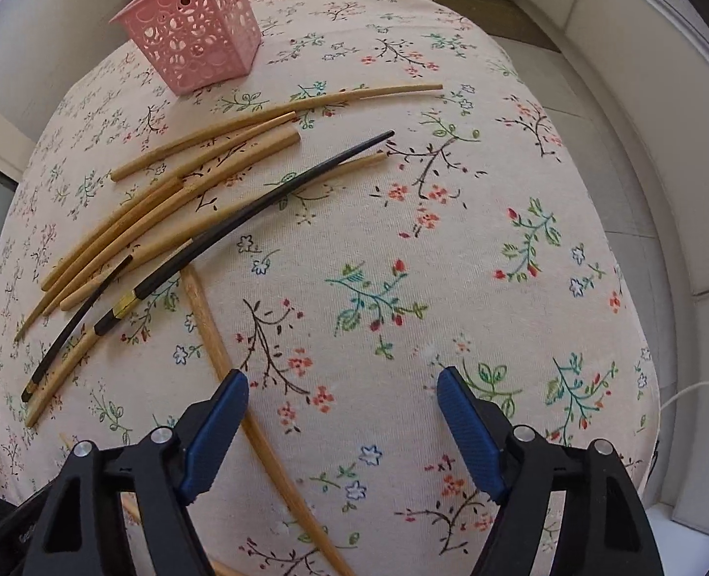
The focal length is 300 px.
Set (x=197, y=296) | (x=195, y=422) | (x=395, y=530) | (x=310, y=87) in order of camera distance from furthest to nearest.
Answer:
1. (x=310, y=87)
2. (x=197, y=296)
3. (x=395, y=530)
4. (x=195, y=422)

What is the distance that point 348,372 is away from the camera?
125 millimetres

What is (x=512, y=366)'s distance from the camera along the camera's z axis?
0.394 feet

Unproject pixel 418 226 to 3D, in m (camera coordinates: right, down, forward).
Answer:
(0.030, -0.029, 0.139)

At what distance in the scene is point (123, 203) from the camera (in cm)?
16.0

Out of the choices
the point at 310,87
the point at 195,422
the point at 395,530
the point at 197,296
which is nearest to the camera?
the point at 195,422

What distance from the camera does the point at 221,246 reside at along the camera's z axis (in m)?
0.14

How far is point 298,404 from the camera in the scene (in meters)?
0.12

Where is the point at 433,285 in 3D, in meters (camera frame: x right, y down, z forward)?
(0.035, -0.001, 0.132)

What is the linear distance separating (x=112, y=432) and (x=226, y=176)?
0.17 metres

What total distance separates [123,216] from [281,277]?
123 mm

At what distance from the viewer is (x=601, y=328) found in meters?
0.12

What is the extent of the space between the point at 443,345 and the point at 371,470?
0.06 m

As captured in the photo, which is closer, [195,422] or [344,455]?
[195,422]

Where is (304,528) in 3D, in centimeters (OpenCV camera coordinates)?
(-2.2, 11.1, 10.6)

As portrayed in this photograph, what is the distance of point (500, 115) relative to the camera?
154mm

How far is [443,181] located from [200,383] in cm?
15.8

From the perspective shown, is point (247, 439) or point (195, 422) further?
point (247, 439)

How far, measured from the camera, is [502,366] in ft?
0.40

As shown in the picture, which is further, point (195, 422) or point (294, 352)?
point (294, 352)

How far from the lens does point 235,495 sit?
113mm

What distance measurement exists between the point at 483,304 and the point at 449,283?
0.02m

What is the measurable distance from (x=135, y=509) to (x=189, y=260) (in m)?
0.16
